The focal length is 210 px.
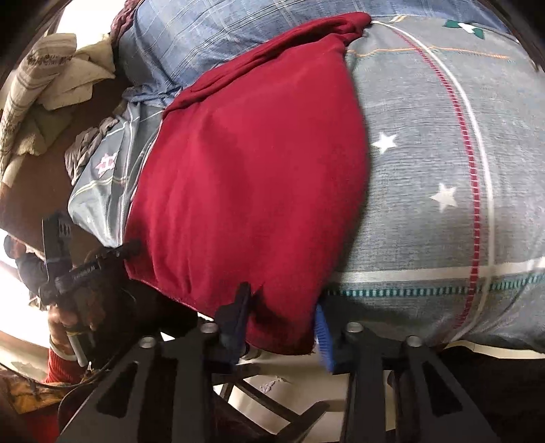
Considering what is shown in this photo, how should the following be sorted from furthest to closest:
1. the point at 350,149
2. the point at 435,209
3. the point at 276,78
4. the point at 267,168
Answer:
the point at 276,78 → the point at 267,168 → the point at 350,149 → the point at 435,209

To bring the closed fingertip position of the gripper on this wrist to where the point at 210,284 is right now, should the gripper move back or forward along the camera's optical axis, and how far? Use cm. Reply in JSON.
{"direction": "forward", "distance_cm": 2.9}

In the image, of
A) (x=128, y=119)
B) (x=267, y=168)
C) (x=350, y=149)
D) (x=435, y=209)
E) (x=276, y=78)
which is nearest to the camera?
(x=435, y=209)

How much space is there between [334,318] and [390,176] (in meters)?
0.097

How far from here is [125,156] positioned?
408mm

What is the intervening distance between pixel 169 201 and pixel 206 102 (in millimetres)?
181

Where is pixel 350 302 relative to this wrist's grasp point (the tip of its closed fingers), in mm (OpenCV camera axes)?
(52, 13, 4)

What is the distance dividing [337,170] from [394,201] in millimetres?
43

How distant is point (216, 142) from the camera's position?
0.641 ft

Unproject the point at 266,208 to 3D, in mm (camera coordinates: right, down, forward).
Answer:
(-6, -16, 150)

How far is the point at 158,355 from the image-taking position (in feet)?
0.201

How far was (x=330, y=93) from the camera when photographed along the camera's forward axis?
0.141 m

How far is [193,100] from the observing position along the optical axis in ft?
0.988

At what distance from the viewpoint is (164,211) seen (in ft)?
0.724

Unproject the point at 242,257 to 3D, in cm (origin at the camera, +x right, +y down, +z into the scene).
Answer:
(-2.4, 1.9, 15.1)

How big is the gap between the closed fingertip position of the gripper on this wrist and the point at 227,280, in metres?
0.045

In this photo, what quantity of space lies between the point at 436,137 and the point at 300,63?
163 mm

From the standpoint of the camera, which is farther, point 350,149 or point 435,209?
point 350,149

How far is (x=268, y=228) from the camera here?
14.6 centimetres

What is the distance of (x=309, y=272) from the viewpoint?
0.125 m

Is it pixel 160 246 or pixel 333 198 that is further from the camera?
pixel 160 246

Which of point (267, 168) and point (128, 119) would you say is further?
point (128, 119)

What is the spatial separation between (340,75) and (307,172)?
0.102 m

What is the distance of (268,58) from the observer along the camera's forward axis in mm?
232

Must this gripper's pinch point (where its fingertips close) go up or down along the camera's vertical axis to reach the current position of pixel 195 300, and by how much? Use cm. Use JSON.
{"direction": "down", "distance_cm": 2.6}

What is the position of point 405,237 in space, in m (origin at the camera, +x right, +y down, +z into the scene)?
(0.082, 0.004, 0.112)
